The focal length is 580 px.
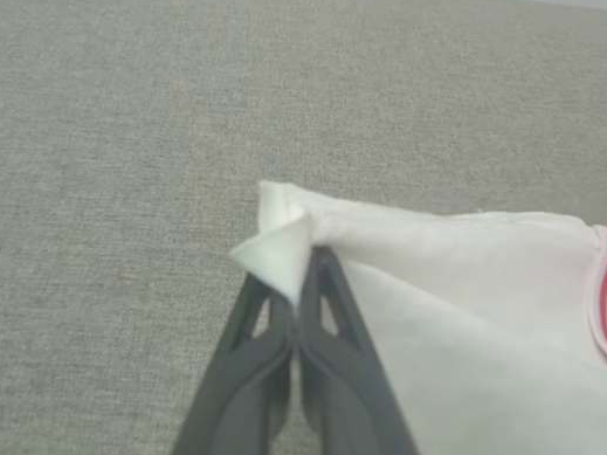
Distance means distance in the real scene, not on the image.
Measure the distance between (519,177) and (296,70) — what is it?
12.8cm

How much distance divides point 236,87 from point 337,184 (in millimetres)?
85

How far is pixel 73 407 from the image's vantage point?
171mm

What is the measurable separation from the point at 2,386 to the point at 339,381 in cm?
14.0

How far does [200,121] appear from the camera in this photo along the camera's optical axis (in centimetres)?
26.5

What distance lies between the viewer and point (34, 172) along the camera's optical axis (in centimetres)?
23.4

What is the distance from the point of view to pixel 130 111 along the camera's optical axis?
0.267 meters

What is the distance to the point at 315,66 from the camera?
0.308m

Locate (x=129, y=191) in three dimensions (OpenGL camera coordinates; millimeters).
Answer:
(-69, 15, -230)

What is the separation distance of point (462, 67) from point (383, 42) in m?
0.050

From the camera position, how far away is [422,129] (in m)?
0.272

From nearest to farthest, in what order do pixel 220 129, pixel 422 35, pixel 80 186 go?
pixel 80 186
pixel 220 129
pixel 422 35

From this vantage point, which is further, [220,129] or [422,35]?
[422,35]

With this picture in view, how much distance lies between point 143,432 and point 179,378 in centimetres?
1.9

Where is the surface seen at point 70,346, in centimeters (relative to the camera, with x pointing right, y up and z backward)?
(-7.3, -3.8, -18.2)

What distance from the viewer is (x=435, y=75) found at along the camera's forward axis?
12.29 inches

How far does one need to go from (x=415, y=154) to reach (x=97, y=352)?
0.514 ft

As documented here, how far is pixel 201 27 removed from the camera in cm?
33.7

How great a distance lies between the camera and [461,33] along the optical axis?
1.175 ft

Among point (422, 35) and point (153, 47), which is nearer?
point (153, 47)

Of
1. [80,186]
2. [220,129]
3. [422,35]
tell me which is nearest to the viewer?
[80,186]

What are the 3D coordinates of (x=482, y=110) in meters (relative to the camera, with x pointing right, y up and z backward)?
(0.092, 0.060, -0.288)
